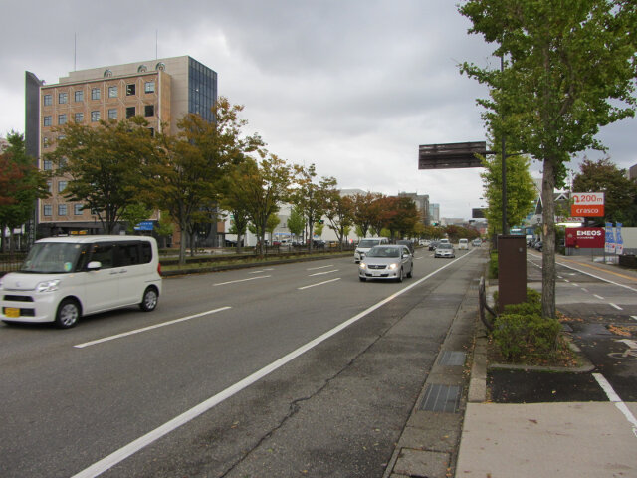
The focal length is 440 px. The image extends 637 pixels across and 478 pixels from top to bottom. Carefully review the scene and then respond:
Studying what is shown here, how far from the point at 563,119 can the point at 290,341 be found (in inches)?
213

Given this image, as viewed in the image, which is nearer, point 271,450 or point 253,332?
point 271,450

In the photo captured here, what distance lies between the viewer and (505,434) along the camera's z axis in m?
3.72

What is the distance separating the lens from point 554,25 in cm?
643

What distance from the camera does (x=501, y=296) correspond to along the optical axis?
7762 mm

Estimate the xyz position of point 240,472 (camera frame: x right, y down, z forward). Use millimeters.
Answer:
(-570, 1704, 3205)

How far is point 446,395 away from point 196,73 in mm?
72585

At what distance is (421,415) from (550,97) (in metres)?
4.96

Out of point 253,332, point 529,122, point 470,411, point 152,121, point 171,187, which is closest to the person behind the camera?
point 470,411

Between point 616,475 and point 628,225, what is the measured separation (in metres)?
65.5

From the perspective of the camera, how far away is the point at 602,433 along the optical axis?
3.67 metres

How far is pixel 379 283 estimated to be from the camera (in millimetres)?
17531

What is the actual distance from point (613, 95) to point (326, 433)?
6257 mm

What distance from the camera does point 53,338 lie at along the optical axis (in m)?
7.66

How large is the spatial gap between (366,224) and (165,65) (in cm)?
4040

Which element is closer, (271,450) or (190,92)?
(271,450)

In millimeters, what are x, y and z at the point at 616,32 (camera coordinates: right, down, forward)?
(4342, -3008, 6395)

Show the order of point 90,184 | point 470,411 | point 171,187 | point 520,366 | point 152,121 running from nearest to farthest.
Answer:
point 470,411, point 520,366, point 171,187, point 90,184, point 152,121

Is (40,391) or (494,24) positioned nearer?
(40,391)

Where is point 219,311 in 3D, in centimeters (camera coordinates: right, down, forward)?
(-237, 173, 1050)

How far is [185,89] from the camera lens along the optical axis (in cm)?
6631

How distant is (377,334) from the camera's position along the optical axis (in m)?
8.12

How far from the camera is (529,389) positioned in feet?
15.6
